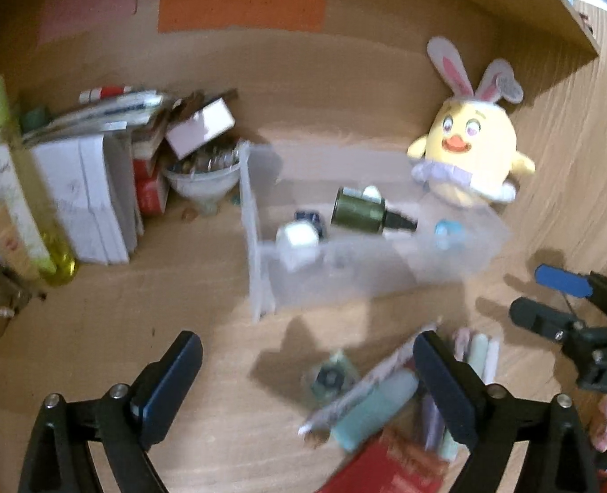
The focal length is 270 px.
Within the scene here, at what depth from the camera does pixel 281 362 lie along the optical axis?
18.7cm

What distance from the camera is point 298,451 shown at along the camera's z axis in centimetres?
13.8

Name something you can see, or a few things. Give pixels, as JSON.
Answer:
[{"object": "tall bottle", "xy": [19, 171]}]

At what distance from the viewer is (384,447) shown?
121 millimetres

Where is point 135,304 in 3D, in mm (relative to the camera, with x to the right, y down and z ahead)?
(-148, 50, 204)

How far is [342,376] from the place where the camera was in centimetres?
17.0

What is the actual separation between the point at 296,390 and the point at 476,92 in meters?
0.476

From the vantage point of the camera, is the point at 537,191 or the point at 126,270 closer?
the point at 126,270

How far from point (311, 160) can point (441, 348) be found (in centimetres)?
25.2

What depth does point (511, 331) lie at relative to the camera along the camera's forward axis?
8.66 inches

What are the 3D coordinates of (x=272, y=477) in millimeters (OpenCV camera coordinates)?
(-20, 142, 123)

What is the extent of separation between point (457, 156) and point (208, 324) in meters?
0.372

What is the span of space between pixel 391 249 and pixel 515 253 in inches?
11.44

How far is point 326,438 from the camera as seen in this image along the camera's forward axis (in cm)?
14.4

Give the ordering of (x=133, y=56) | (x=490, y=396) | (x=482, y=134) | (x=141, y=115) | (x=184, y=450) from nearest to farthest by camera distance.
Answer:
(x=490, y=396)
(x=184, y=450)
(x=141, y=115)
(x=133, y=56)
(x=482, y=134)

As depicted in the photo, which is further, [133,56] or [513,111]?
[513,111]

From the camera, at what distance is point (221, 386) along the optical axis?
0.166 m

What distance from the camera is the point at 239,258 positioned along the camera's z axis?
260 mm
